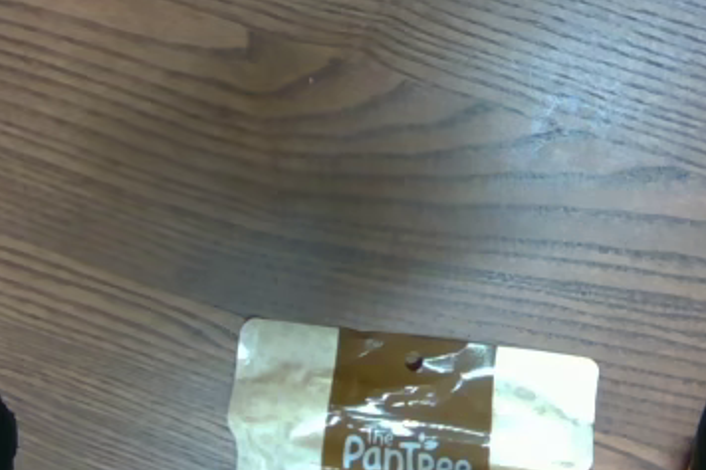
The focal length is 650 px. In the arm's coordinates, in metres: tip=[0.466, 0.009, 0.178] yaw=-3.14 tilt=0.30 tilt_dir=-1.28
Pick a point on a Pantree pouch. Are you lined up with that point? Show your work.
Pantree pouch: pixel (413, 437)
Going straight down, the gripper lands at: (380, 209)
Offset right in the picture ≈ 0.017 m
Offset up in the picture ≈ -0.093 m
Picture right, in the arm's axes = (cos(yaw), sin(yaw)) = (cos(-3.14), sin(-3.14)) = (-1.000, -0.002)
Picture up, in the arm's axes = (-sin(yaw), cos(yaw)) = (0.002, -1.000)
Move = offset right × picture right + offset up × picture up = 0.017 × (-1.000, -0.002) + (-0.093) × (0.002, -1.000) = (-0.017, 0.093) m
Target = tip + move = (0.466, 0.009) + (-0.017, 0.093) = (0.449, 0.102) m
Distance to move = √((-0.017)² + 0.093²) = 0.095 m
Lined up (within 0.02 m)? 0.095 ≥ 0.02, so no
